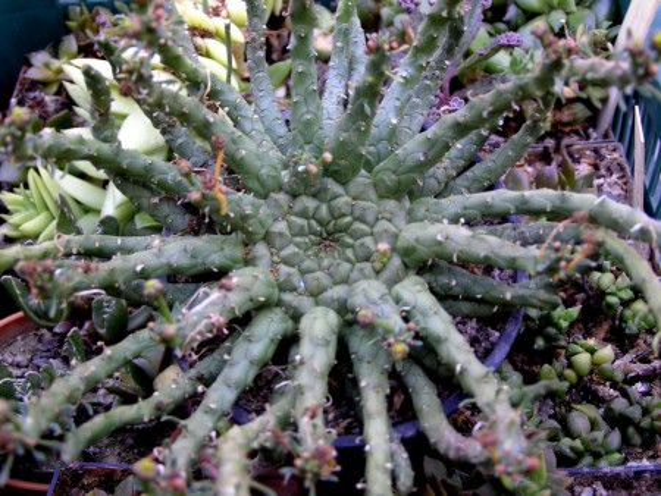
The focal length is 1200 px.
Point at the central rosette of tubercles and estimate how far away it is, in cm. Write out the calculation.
Pixel: (334, 242)
Edges: (275, 273), (406, 201)
Size in pixels = √((406 - 275)² + (273 - 201)²) = 149 px
True size ≈ 4.3 cm
Depth = focal length × true size / size in pixels = 1200 × 4.3 / 149 = 34.6 cm
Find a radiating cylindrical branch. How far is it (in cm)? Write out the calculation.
Pixel: (134, 264)
Edges: (22, 276), (243, 250)
Size in pixels = √((243 - 22)² + (276 - 250)²) = 223 px
True size ≈ 6.0 cm
Depth = focal length × true size / size in pixels = 1200 × 6.0 / 223 = 32.3 cm
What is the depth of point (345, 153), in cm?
34.2
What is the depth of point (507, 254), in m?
0.31
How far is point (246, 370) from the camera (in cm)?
32.9
